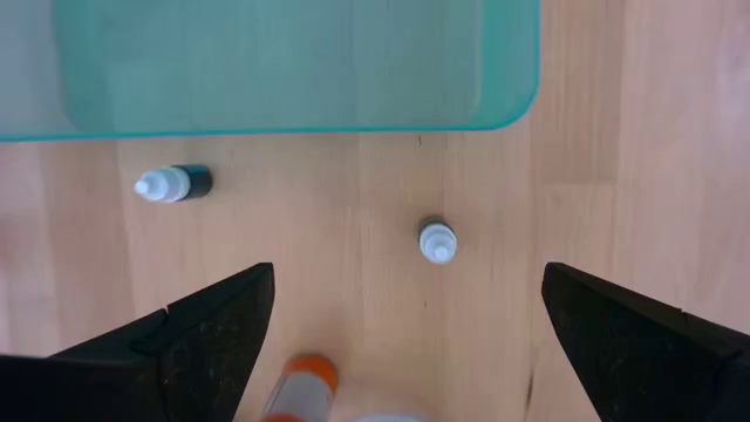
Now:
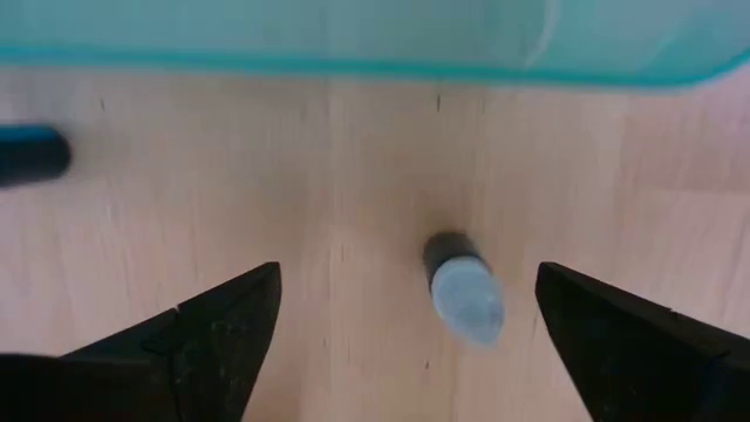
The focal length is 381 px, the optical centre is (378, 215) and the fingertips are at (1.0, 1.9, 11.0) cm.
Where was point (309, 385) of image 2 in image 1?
[350, 322]
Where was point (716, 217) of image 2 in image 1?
[596, 200]
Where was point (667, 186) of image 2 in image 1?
[562, 182]
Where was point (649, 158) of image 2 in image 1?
[548, 164]
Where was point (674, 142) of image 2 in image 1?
[562, 152]
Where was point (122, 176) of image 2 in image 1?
[241, 193]
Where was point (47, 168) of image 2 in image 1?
[205, 188]
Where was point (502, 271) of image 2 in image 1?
[466, 239]
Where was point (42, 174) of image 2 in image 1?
[198, 193]
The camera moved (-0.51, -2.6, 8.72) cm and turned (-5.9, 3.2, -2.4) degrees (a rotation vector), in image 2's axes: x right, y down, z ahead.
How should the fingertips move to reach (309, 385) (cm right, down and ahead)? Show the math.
Match in image 1: (350, 322)
Lens distortion: small
With the camera's turn undone = (350, 322) rotated by (5.9, -3.2, 2.4) degrees = (326, 280)
Disparity in y = 280 - 385 = -105 px
Pixels from centre = 280 - 215 = 65 px
Depth = (focal length * move down - pixels from centre * move ahead) / disparity = (381 * (-2.6) - 65 * 8.72) / (-105) = (-990.6 - 566.8) / (-105) = -1557.4 / (-105) = 14.8 cm
Right of the camera = (x - centre x) * depth / focal length = (309 - 378) * 14.8 / 381 = -2.7 cm
Down from the camera = (y - centre y) * depth / focal length = (385 - 215) * 14.8 / 381 = 6.6 cm
Offset = (right, down, depth) - fingertips = (-2.7, 6.6, 14.8) - (1.0, 1.9, 11.0) = (-3.7, 4.7, 3.8) cm
Between the fingers? no
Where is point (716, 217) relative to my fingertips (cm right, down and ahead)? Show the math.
Match in image 1: (596, 200)
Lens distortion: small
With the camera's turn undone = (596, 200) rotated by (5.9, -3.2, 2.4) degrees = (571, 170)
Disparity in x = 571 - 716 = -145 px
Pixels from centre = 571 - 378 = 193 px
Depth = (focal length * move right - pixels from centre * move ahead) / disparity = (381 * (-0.51) - 193 * 8.72) / (-145) = (-194.31 - 1682.96) / (-145) = -1877.27 / (-145) = 12.9 cm
Right of the camera ≈ 11.6 cm
Down from the camera ≈ 0.1 cm
Offset = (right, down, depth) - fingertips = (11.6, 0.1, 12.9) - (1.0, 1.9, 11.0) = (10.6, -1.8, 1.9) cm
Between the fingers? no
